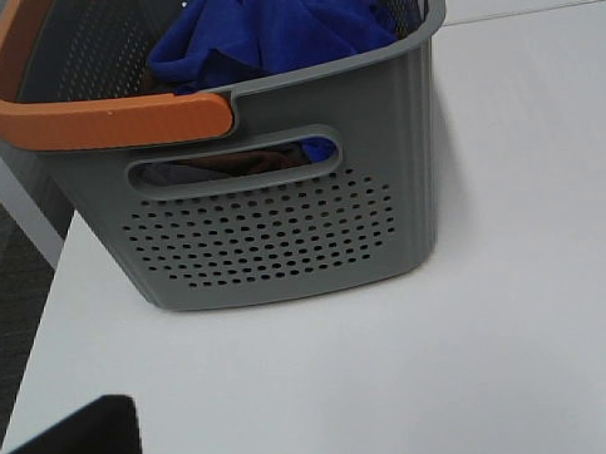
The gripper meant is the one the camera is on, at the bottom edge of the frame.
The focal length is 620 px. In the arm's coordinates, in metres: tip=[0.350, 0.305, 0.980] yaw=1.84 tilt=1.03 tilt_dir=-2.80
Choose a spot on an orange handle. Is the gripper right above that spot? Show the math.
Orange handle: at (106, 119)
Where the gripper would land: below the image
Gap right in the image ≈ -0.146 m
Gap up in the image ≈ 0.203 m
Image right, in the arm's axes = (cos(yaw), sin(yaw)) = (cos(1.84), sin(1.84)) = (-0.266, 0.964)
Image up, in the arm's axes = (-sin(yaw), cos(yaw)) = (-0.964, -0.266)
Move = gap right * image right + gap up * image up = -0.146 * (-0.266, 0.964) + 0.203 * (-0.964, -0.266) = (-0.157, -0.195) m
New position = tip + move = (0.350, 0.305) + (-0.157, -0.195) = (0.193, 0.110) m
Distance to move = sqrt((-0.157)^2 + (-0.195)^2) = 0.250 m
Lined up (within 0.02 m)? 0.250 >= 0.02, so no
